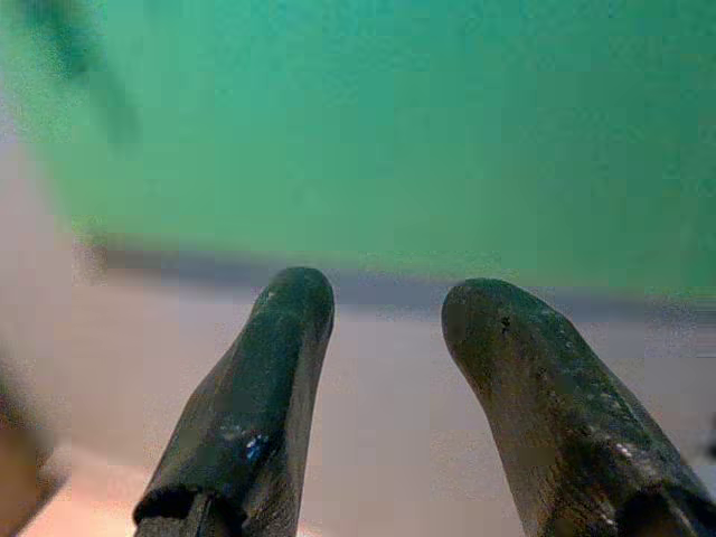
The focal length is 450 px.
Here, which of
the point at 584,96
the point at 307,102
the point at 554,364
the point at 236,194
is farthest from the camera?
the point at 236,194

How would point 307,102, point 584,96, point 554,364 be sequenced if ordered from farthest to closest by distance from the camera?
1. point 307,102
2. point 584,96
3. point 554,364

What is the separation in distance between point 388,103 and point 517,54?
5.3 centimetres

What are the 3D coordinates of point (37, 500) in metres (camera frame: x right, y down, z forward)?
(-0.544, 0.401, 0.773)

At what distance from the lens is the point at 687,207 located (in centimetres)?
17.9

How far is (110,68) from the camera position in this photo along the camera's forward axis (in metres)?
0.222

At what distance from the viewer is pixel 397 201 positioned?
0.709 feet

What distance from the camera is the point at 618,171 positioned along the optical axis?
179 mm

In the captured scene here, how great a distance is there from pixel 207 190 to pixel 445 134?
0.433 ft

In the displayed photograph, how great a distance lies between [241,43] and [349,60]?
1.95 inches

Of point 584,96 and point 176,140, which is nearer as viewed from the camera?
point 584,96

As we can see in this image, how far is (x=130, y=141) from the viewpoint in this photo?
0.243m

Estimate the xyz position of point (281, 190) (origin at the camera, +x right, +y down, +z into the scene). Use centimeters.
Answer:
(-3.9, -3.8, 23.2)

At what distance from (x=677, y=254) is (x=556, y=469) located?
0.171m

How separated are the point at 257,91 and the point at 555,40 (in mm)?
125

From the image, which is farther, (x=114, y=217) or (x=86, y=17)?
(x=114, y=217)

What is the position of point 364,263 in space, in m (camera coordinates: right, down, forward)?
(0.004, -0.001, 0.242)

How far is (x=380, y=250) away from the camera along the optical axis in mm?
235

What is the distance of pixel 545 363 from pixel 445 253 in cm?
16.0

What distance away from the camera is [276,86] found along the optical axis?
0.661 feet

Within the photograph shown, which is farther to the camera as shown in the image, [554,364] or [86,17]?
[86,17]

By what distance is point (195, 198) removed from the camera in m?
0.252

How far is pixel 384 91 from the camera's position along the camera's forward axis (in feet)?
0.621
